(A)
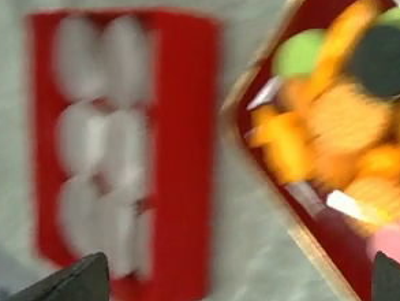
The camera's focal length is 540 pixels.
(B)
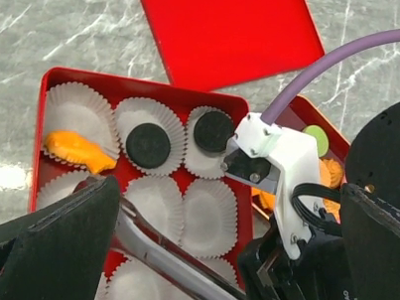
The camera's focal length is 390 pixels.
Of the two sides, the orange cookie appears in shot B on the left.
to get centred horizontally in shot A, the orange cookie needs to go left.
